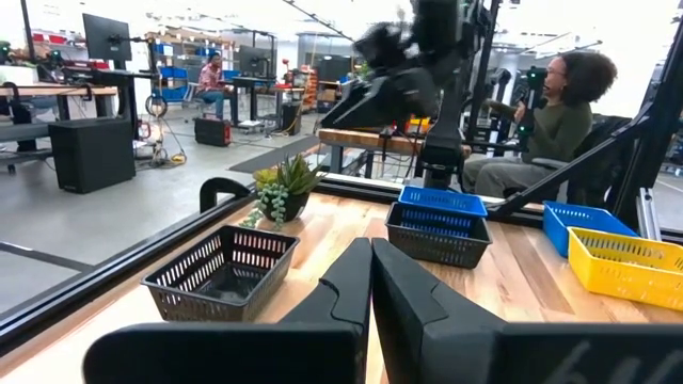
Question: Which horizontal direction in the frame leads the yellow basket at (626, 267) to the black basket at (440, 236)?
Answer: left

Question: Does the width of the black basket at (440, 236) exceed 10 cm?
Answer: yes

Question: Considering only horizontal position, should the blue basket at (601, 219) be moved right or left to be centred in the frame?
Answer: left

